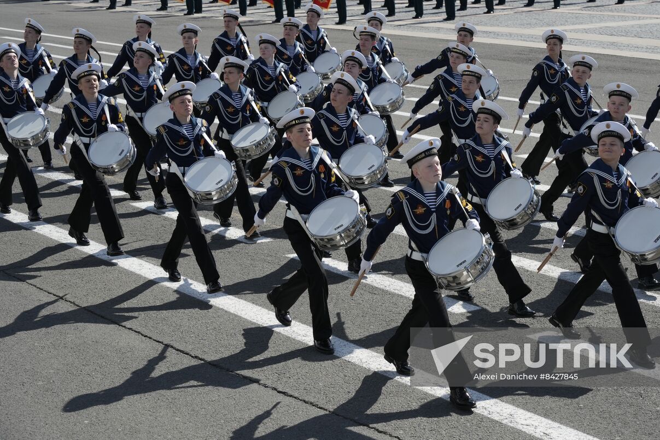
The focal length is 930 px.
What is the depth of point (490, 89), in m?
13.891
